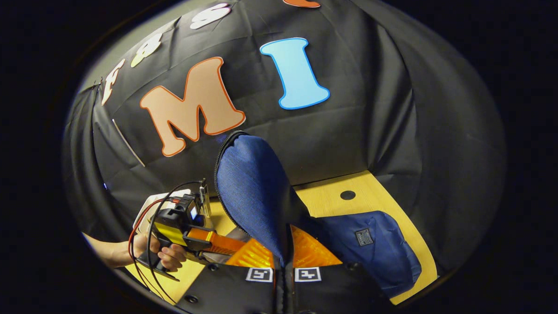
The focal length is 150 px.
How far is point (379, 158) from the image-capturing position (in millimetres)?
612

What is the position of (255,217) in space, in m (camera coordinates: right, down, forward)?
(-0.015, 0.045, 0.094)

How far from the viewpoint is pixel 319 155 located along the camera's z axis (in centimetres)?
59.7

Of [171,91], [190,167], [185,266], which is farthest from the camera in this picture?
[190,167]

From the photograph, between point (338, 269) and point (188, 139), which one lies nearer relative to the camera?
point (338, 269)

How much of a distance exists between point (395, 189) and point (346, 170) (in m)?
0.292

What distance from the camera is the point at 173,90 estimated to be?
434 millimetres

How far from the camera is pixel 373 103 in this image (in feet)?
1.733

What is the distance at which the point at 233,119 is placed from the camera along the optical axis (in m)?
0.516

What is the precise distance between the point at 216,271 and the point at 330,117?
0.589m

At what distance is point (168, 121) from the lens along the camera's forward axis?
479mm

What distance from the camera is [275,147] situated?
573 mm

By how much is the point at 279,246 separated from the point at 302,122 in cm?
51.1

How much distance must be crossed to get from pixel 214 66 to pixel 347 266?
64.5 centimetres

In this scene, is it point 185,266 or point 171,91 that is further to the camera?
point 171,91

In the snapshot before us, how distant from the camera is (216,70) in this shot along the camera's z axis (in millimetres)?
438

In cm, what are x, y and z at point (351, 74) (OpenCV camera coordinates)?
(28.2, -38.3, 47.9)

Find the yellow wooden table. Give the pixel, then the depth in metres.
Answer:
[331, 201], 0.522 metres
